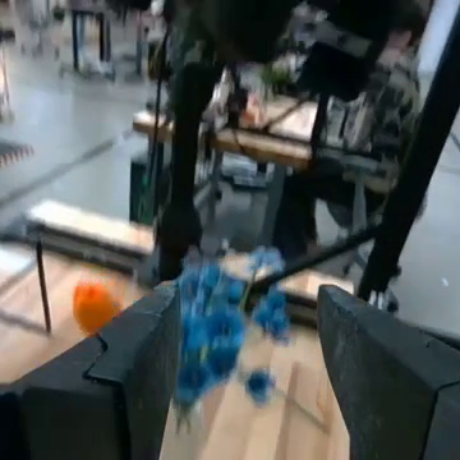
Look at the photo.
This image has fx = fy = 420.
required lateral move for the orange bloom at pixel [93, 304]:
Left
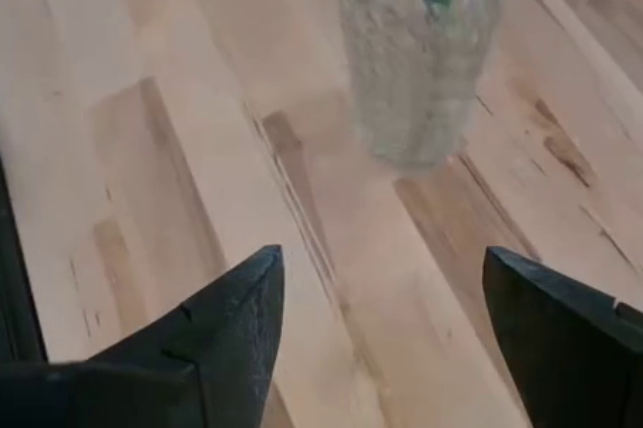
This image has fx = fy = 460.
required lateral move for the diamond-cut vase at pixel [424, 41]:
Right
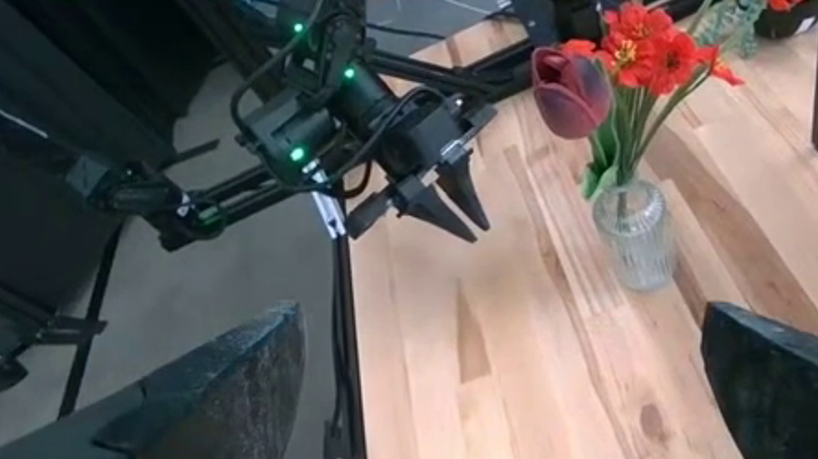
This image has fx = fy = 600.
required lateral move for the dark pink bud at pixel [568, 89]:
Right
